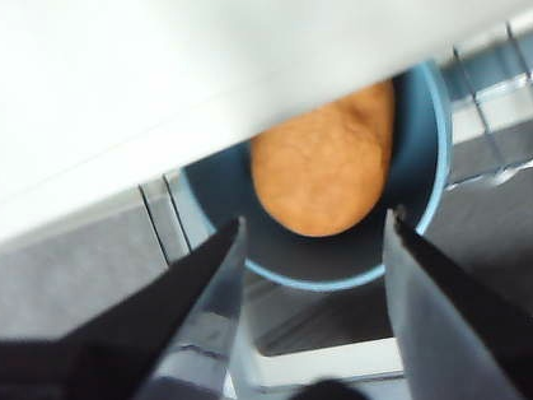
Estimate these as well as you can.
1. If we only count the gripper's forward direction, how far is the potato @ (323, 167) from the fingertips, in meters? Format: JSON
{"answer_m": 0.084}
